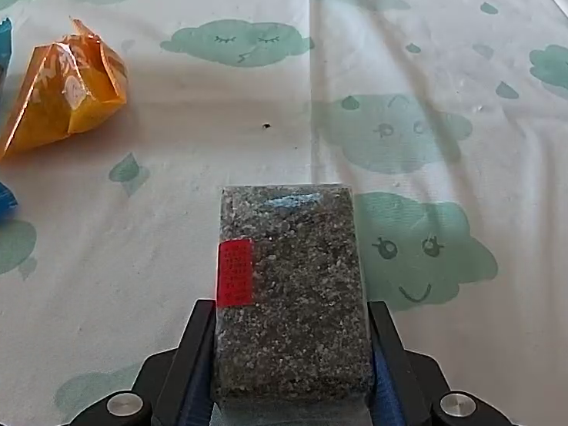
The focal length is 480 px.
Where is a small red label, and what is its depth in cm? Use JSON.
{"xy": [237, 275], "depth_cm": 11.1}
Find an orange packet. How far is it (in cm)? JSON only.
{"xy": [62, 97], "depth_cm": 16.5}
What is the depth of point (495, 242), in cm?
14.8
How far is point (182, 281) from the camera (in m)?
0.139
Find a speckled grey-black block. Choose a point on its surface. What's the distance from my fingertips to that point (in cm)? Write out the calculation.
Where the fingertips would meet: pixel (291, 323), depth ≈ 12.9 cm
Speckled grey-black block: pixel (285, 286), depth ≈ 10.8 cm
Forward = object depth - fingertip depth = 10.8 - 12.9 = -2.1 cm
Right of the fingertips ≈ -0.1 cm
Down from the fingertips ≈ -1.5 cm
Straight-line distance = sqrt(forward^2 + right^2 + down^2) = sqrt((-2.1)^2 + (-0.1)^2 + (-1.5)^2) = 2.6 cm
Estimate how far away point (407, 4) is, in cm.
25.0
